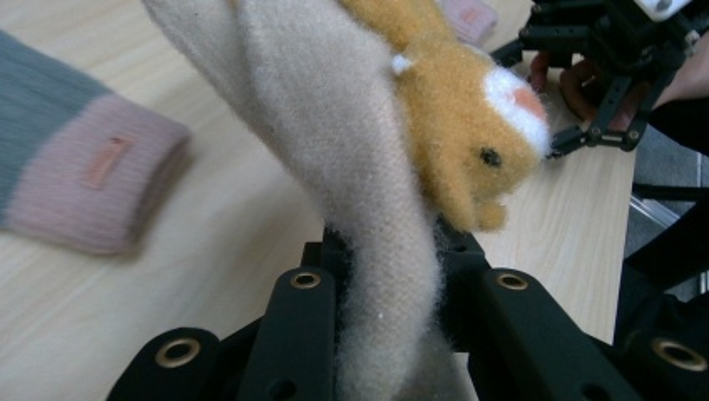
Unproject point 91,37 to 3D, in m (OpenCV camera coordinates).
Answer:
(-0.172, -0.106, 0.234)

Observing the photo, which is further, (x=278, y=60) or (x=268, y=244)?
(x=268, y=244)

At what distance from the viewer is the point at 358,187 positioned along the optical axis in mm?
81

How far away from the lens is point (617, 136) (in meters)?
0.250

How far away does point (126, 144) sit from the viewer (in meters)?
0.183

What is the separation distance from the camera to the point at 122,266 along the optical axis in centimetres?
17.5

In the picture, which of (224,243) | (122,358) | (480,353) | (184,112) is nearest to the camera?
(480,353)

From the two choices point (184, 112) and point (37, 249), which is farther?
point (184, 112)

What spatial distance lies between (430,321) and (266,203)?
0.152 metres

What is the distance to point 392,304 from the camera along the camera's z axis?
7.5 centimetres

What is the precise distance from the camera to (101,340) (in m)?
0.159

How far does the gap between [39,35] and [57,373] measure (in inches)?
8.01

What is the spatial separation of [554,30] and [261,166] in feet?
0.808

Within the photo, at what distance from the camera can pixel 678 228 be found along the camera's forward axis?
0.429 metres

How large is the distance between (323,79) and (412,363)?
6.4 cm

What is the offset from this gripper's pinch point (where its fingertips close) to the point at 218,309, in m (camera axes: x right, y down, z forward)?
(-0.077, 0.046, 0.064)

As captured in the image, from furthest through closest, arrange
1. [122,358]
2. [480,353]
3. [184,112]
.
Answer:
[184,112]
[122,358]
[480,353]

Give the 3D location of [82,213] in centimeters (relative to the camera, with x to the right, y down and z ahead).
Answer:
(-12.5, 0.6, 16.6)

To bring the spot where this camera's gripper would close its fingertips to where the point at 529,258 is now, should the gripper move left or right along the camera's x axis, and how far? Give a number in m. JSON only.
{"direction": "right", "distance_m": 0.108}

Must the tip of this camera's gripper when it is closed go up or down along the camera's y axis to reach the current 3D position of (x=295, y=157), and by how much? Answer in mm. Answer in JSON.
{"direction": "up", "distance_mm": 18}

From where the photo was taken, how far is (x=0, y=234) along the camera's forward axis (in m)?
0.169

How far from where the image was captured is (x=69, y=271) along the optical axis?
0.552ft

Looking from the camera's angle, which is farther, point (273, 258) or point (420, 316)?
point (273, 258)

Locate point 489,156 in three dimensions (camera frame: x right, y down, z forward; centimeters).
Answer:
(3.0, -1.0, 8.1)

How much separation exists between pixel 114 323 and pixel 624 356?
18.8cm

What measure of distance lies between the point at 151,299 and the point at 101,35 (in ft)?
0.599

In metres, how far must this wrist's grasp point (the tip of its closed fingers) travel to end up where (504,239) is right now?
0.161
